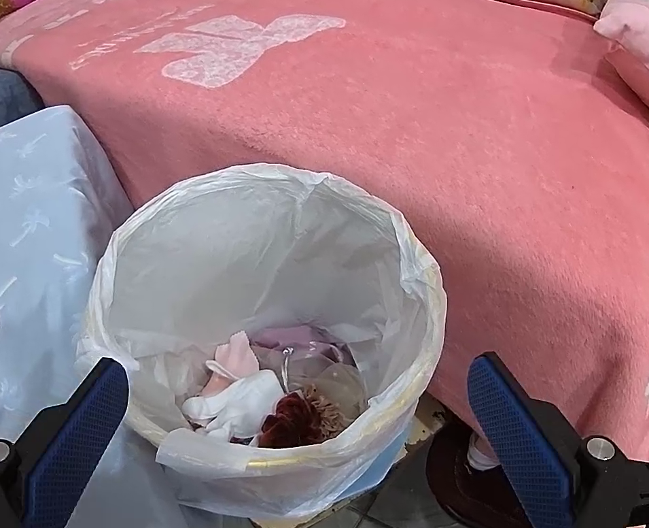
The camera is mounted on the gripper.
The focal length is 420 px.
Tell me how far into the scene the surface at (315, 491) sits, measured from the camera. Answer in cm. Answer in JSON.
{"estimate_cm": 23.2}
For this image, is the camera closer to the surface at (215, 36) or not, when compared with the surface at (272, 137)? Answer in JSON.
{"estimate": false}
how far is the surface at (215, 36) from the surface at (28, 271) in real life
Answer in cm. Answer in JSON.
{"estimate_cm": 40.9}
Say the depth of the surface at (380, 231). Answer in cm. Answer in JSON.
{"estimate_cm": 32.5}
Give me the range from the camera to the surface at (208, 477). Answer in cm. Answer in JSON.
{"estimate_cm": 19.4}
Does the camera see the surface at (388, 109) at a greater distance than the surface at (28, 271)? Answer in JSON.
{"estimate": true}
Give an estimate of the distance between the surface at (315, 491) and the surface at (380, 231). Answer in cm. Answer in JSON.
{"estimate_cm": 19.4}
